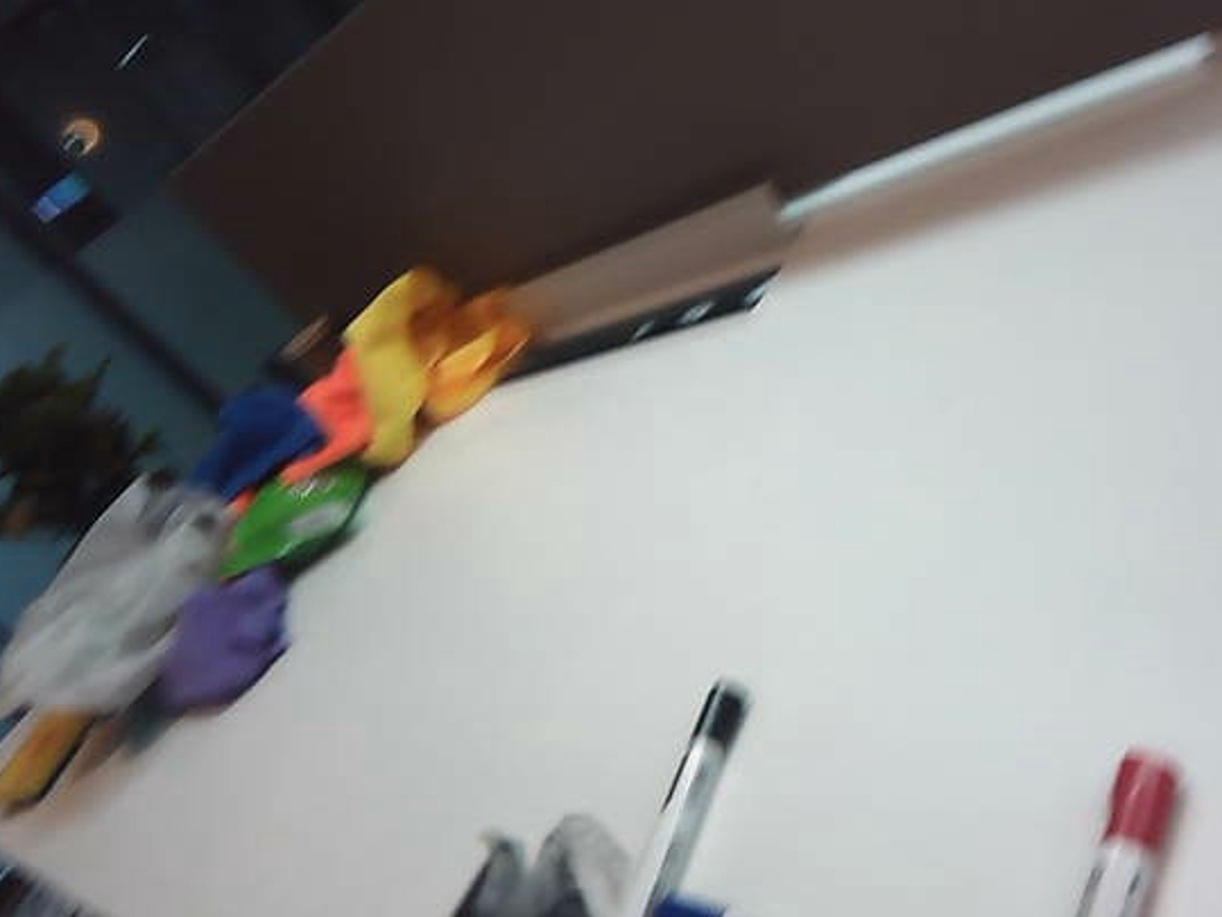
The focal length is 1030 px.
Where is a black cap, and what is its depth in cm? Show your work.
Pixel: (725, 705)
Endpoints: (711, 739), (734, 685)
Size in the image = √((734 - 711)² + (739 - 685)²) = 59 px
Real size ≈ 2.6 cm
Depth = focal length × real size / size in the image = 1030 × 2.6 / 59 = 45.4 cm
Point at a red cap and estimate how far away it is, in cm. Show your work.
Pixel: (1143, 795)
Endpoints: (1133, 841), (1152, 754)
Size in the image = √((1152 - 1133)² + (841 - 754)²) = 89 px
Real size ≈ 2.7 cm
Depth = focal length × real size / size in the image = 1030 × 2.7 / 89 = 31.2 cm
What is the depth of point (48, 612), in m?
0.894
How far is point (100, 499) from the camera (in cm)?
105.2
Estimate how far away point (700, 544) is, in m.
0.581
